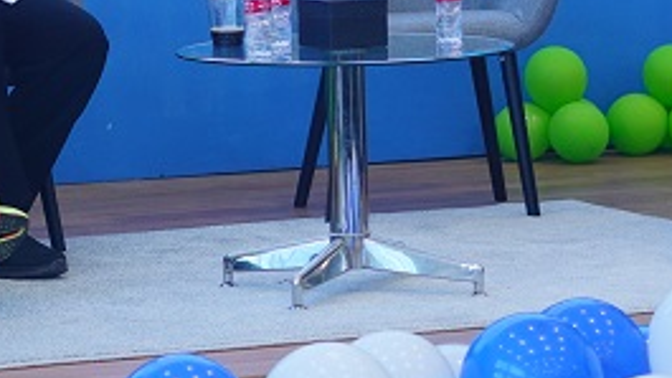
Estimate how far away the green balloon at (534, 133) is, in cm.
950.0
